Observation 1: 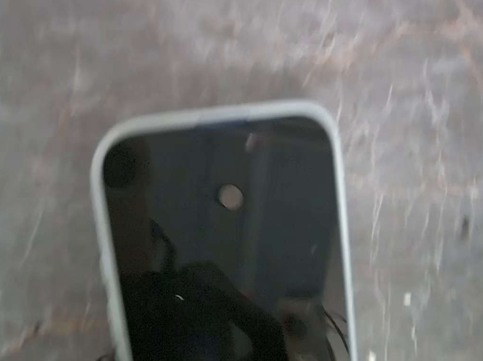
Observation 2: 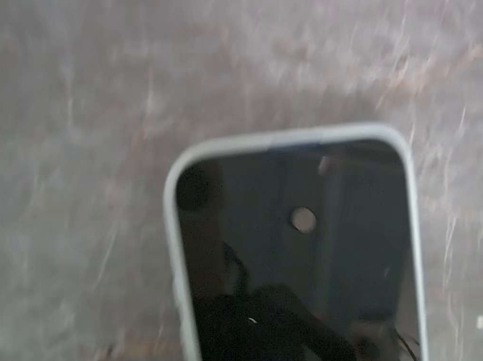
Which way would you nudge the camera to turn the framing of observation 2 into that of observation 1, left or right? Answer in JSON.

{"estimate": "right"}

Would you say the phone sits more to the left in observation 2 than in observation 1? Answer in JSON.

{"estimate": "no"}

